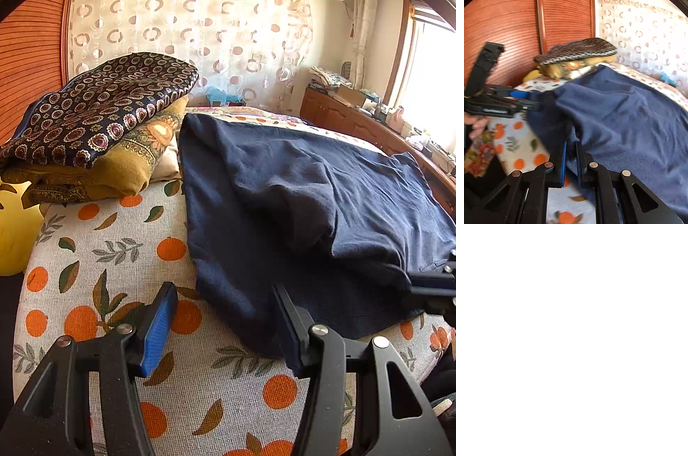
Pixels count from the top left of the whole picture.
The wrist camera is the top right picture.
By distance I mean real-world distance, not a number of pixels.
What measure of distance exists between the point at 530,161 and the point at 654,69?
206.5cm

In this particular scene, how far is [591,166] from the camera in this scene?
0.224ft

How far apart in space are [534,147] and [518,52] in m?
0.765

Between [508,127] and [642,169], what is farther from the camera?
[508,127]

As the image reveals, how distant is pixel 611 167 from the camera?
10.4cm

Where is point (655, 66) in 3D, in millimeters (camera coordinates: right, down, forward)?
(1379, -790, 1328)

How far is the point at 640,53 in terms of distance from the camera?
1402 mm

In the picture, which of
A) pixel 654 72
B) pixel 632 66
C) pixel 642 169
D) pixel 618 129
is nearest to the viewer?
pixel 642 169

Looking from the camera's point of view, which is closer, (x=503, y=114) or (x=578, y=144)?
(x=578, y=144)

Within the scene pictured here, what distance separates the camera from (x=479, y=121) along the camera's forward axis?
0.131m

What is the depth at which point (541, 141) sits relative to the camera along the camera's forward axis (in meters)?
0.150

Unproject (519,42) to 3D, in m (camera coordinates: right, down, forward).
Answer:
(-0.401, -0.513, 0.575)

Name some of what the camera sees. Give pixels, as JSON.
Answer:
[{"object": "dark navy soft fleece garment", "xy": [631, 120]}]

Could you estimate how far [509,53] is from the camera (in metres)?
0.563

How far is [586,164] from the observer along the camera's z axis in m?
0.073

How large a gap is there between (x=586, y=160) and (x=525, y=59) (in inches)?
33.62

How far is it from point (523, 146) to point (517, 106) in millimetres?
63

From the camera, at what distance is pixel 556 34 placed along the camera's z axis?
2.389ft
